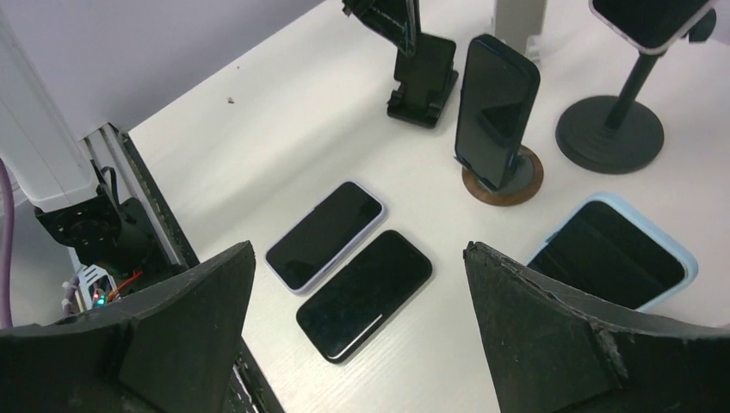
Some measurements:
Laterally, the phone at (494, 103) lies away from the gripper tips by 12 centimeters right.
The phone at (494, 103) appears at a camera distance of 33 centimeters.
